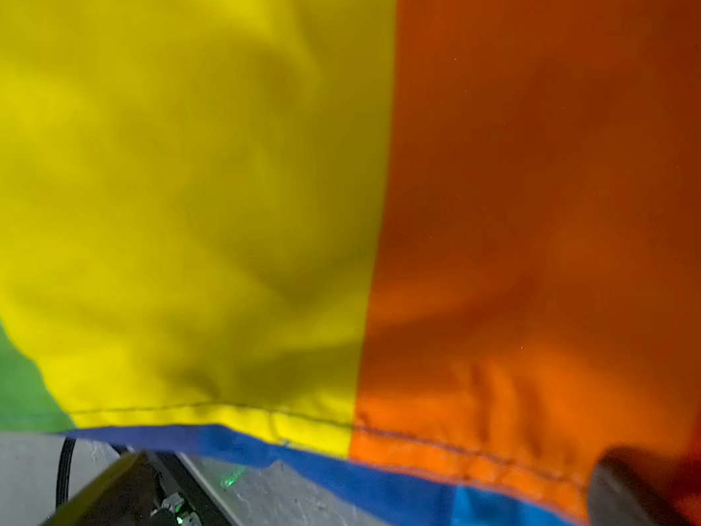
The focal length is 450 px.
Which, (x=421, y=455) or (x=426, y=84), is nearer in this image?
(x=426, y=84)

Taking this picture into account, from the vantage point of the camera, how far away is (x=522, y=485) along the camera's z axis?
9.9cm

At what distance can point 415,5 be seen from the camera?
0.072 metres

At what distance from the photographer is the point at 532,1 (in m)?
0.065

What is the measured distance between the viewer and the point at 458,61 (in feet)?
0.240

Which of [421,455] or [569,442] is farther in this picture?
[421,455]

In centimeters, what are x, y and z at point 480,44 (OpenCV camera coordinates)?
(2.2, -3.4, 7.0)

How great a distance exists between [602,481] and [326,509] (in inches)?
5.59

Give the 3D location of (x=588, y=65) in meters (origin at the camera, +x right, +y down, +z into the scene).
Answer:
(0.037, -0.029, 0.065)

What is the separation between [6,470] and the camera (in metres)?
0.547

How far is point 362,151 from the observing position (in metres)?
0.087

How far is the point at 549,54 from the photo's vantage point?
0.220ft

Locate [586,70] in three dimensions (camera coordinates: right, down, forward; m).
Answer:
(0.037, -0.028, 0.066)

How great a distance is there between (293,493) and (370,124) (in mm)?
192

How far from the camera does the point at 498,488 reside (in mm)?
102

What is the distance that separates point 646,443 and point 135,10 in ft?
0.380

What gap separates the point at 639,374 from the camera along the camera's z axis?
0.078 meters

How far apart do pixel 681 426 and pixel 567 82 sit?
0.059 m

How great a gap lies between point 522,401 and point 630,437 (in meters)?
0.020

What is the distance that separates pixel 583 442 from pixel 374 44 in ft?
0.270
